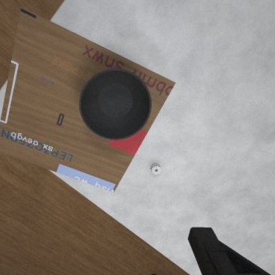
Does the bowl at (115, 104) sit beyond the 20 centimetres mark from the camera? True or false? true
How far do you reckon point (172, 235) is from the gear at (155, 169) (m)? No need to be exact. roughly 0.23 metres
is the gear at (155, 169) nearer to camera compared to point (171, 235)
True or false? true
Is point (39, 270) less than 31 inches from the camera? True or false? false
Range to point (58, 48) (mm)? roughly 316 millimetres
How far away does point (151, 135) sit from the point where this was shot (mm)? roughly 400 millimetres
